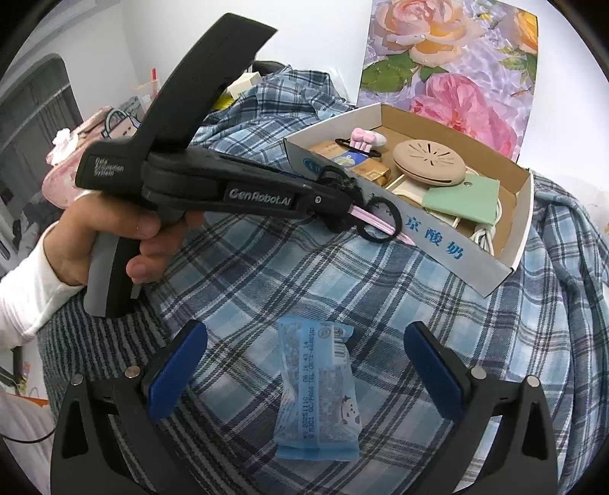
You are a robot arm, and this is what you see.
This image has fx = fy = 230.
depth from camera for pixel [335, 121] 10.1 inches
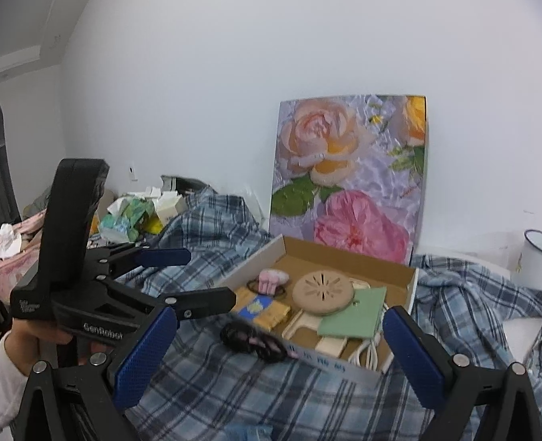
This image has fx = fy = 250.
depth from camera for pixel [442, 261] 13.1 inches
